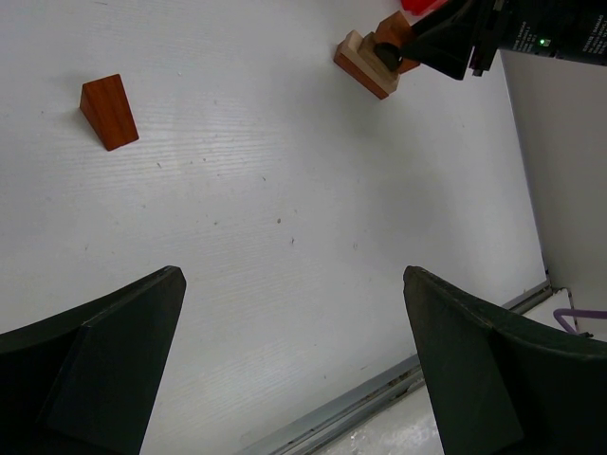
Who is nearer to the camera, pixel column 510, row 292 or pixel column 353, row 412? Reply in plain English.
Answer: Pixel column 353, row 412, I think.
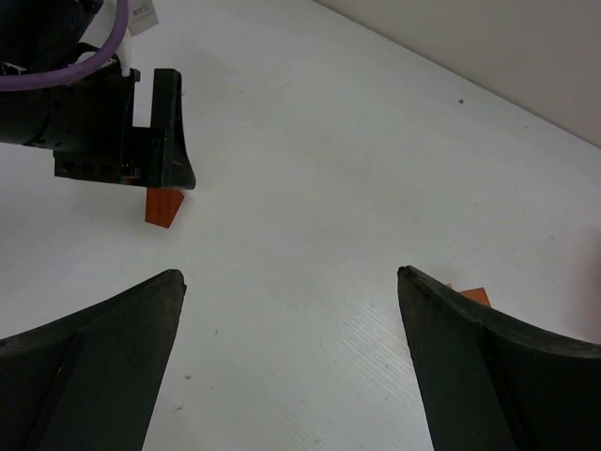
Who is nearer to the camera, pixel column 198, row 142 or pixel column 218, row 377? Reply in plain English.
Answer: Pixel column 218, row 377, I think.
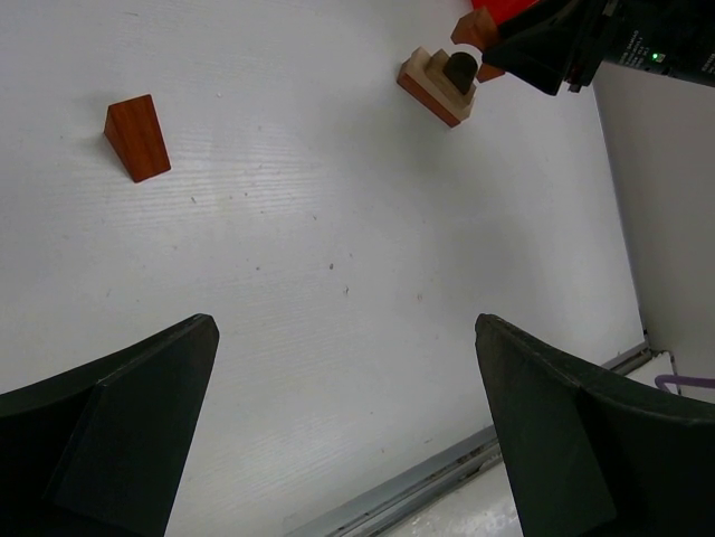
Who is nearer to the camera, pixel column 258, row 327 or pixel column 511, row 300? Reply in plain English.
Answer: Pixel column 258, row 327, I think.
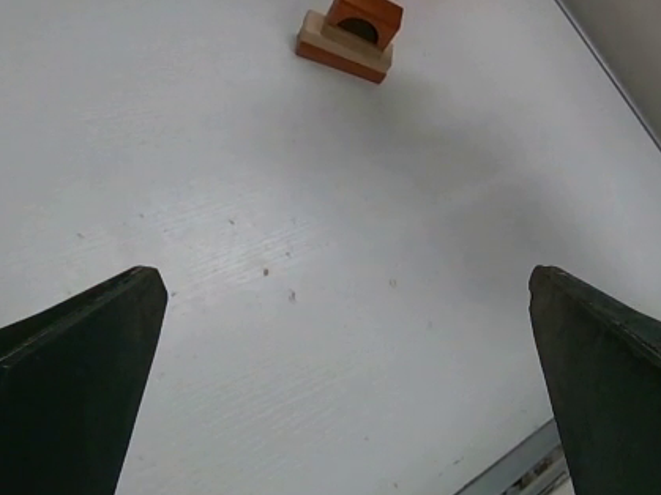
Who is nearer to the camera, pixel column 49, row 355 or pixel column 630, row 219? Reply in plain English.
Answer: Pixel column 49, row 355, I think.
